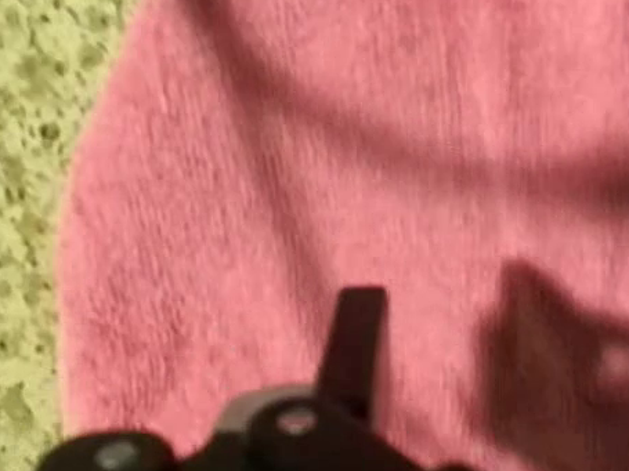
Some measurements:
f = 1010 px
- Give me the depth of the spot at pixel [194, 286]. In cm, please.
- 25.2 cm
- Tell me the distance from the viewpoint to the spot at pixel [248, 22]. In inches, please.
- 9.0 in
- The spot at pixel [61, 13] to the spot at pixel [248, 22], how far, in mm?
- 45 mm
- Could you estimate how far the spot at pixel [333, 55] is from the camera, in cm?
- 22.4 cm
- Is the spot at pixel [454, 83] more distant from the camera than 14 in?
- nope
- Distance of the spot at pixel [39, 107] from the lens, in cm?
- 25.1 cm
